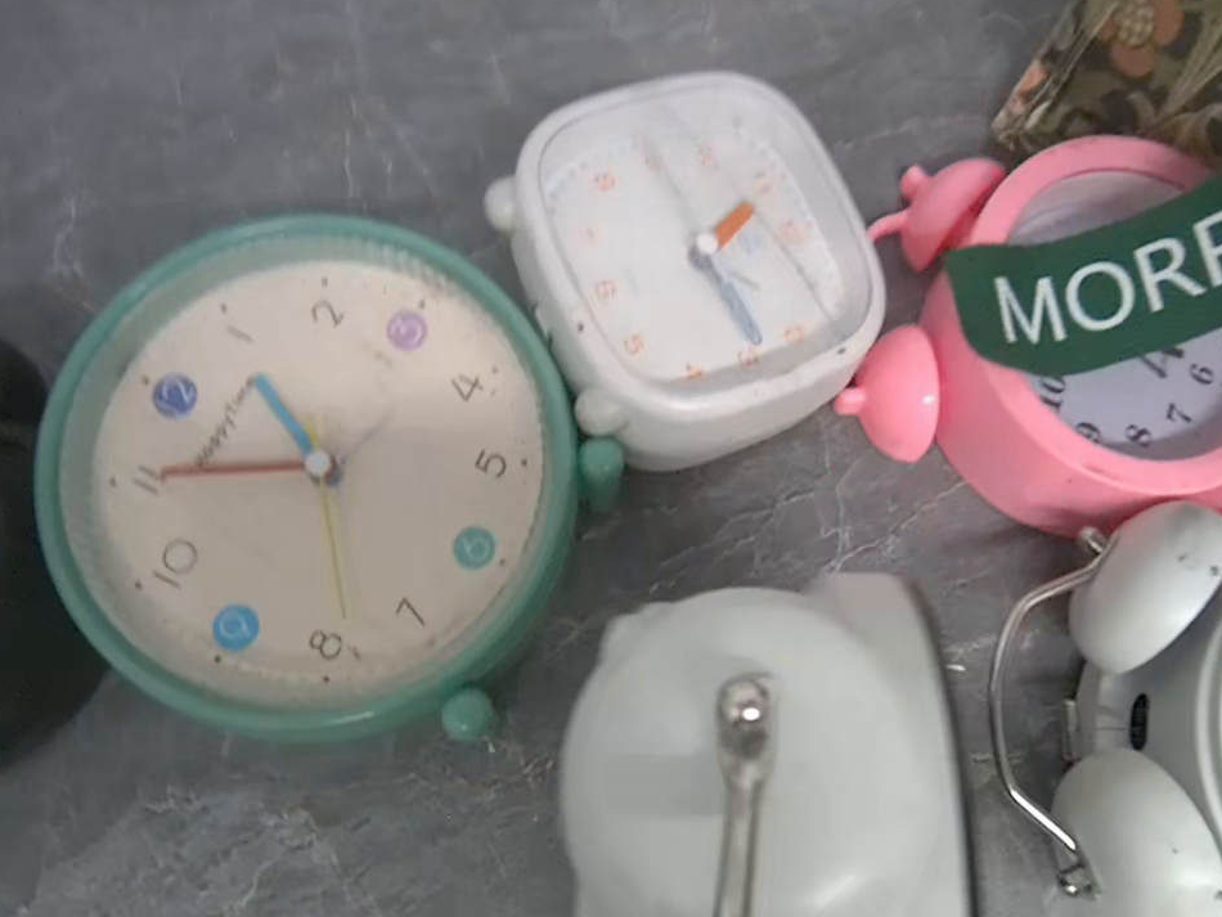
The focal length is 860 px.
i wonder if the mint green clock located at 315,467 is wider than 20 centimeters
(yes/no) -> no
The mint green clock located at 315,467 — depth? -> 21.1 centimeters
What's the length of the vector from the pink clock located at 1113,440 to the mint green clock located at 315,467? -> 21.6 centimeters
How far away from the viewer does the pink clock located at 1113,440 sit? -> 25.0 centimeters
